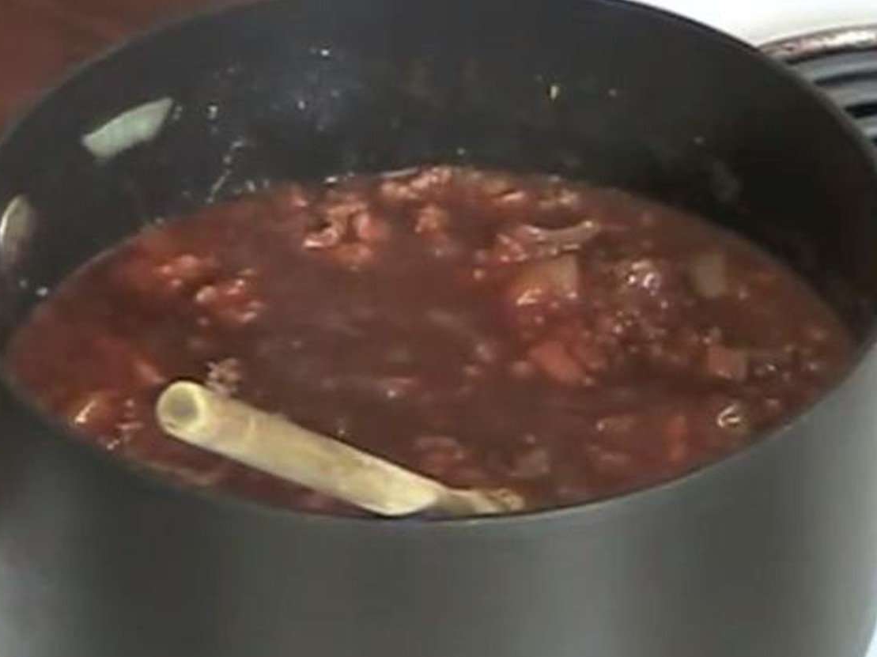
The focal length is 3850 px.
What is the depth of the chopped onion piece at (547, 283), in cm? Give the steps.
Opposite edges: (506, 290), (580, 283)
Physical size across the view ≈ 2.2 cm
Apparent size = √((580 − 506)² + (290 − 283)²) = 74 px
Depth = focal length × physical size ÷ apparent size = 3850 × 2.2 ÷ 74 = 114.5 cm
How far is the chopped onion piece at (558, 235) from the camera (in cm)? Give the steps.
Opposite edges: (503, 238), (601, 232)
Physical size across the view ≈ 2.9 cm
Apparent size = √((601 − 503)² + (238 − 232)²) = 98 px
Depth = focal length × physical size ÷ apparent size = 3850 × 2.9 ÷ 98 = 113.9 cm
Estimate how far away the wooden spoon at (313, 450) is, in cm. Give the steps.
Opposite edges: (162, 390), (510, 511)
Physical size across the view ≈ 9.3 cm
Apparent size = √((510 − 162)² + (511 − 390)²) = 368 px
Depth = focal length × physical size ÷ apparent size = 3850 × 9.3 ÷ 368 = 97.3 cm
